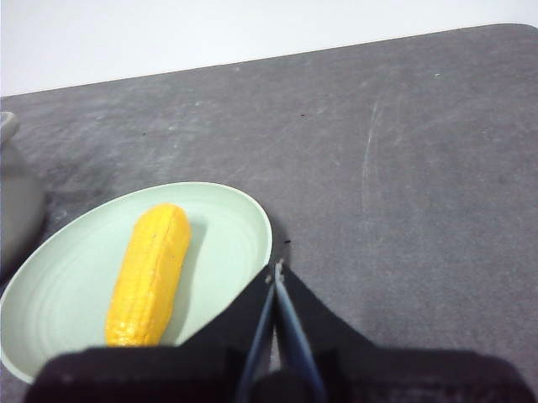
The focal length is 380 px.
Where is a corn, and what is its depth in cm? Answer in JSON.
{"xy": [139, 315], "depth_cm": 22.9}
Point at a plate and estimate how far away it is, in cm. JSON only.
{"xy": [55, 301], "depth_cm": 29.1}
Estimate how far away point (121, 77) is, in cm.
79.5
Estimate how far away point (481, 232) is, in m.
0.284
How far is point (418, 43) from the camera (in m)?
0.666
